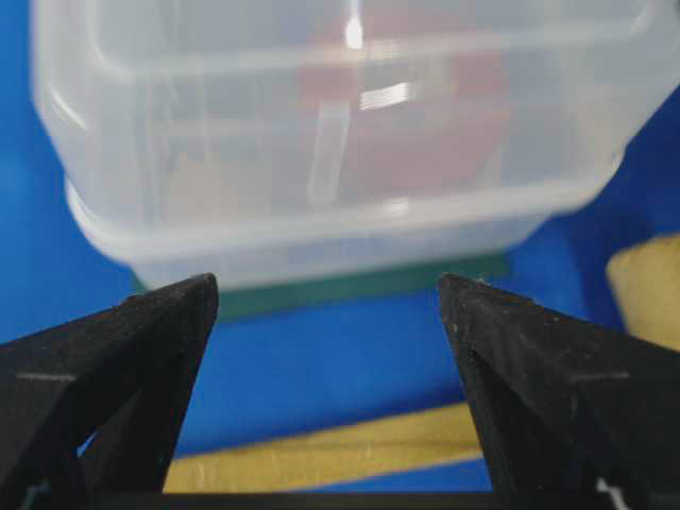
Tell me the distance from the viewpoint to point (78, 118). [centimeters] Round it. 17 centimetres.
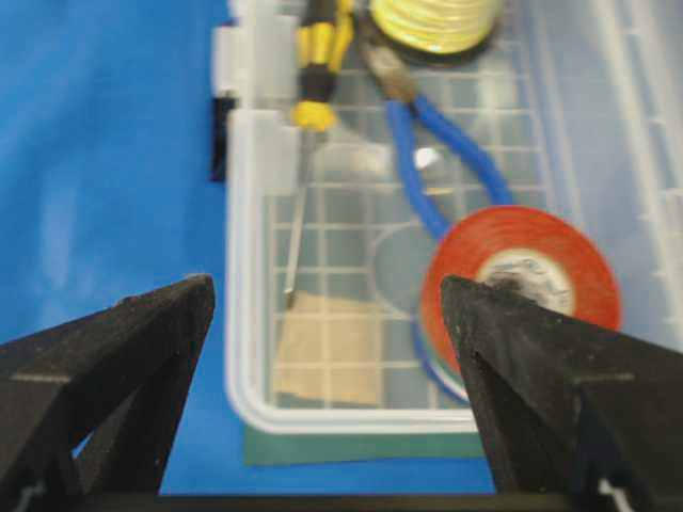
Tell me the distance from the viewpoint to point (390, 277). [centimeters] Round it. 35 centimetres.
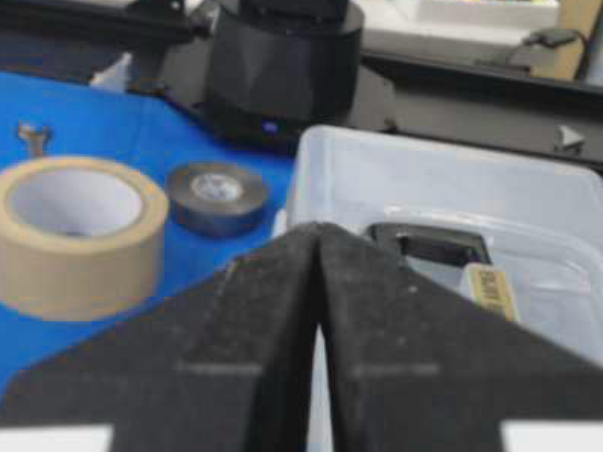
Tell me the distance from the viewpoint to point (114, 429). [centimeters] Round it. 8 centimetres.
